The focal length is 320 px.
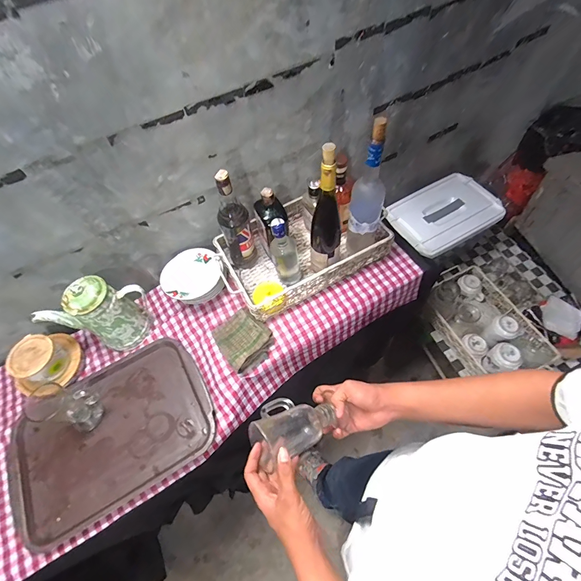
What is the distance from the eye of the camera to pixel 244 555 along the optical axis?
1174 millimetres

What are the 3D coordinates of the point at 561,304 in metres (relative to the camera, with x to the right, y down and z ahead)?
(0.910, 0.046, 1.074)

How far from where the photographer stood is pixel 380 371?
1.500 meters

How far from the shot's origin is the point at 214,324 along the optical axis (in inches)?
32.50

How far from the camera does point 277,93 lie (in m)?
0.670

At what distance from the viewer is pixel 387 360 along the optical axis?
148.2 cm

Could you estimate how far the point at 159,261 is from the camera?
87.8cm

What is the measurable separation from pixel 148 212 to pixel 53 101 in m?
0.267

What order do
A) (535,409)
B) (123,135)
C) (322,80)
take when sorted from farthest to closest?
(322,80) → (123,135) → (535,409)

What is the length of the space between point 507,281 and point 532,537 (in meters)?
1.222

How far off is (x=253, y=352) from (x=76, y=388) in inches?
17.81

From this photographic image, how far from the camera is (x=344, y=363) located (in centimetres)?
151.3

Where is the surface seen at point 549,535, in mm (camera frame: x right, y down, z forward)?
(168, 159, 208)

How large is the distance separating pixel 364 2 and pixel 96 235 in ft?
2.410

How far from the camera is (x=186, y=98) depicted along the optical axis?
60.0 cm

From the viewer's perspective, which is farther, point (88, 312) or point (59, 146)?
point (88, 312)

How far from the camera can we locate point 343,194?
830mm

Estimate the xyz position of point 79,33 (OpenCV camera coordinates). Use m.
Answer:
(-0.306, -0.373, 0.463)

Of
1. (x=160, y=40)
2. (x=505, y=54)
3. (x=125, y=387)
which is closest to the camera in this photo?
(x=160, y=40)

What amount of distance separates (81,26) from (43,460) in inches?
33.36

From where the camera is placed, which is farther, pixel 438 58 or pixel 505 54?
pixel 505 54

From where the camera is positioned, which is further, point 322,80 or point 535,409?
point 322,80

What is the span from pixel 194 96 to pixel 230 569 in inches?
58.62
